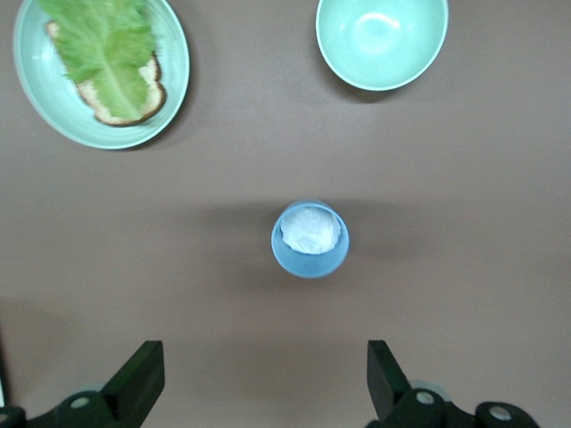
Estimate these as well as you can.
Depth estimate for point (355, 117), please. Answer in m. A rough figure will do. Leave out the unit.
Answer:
0.43
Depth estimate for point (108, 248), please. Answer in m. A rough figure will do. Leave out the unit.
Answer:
0.47
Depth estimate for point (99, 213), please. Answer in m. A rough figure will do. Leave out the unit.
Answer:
0.46
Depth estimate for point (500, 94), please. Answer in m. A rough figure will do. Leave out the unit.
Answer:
0.42
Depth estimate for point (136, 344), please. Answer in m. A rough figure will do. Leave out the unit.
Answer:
0.50
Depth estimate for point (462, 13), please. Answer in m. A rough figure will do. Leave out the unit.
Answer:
0.40
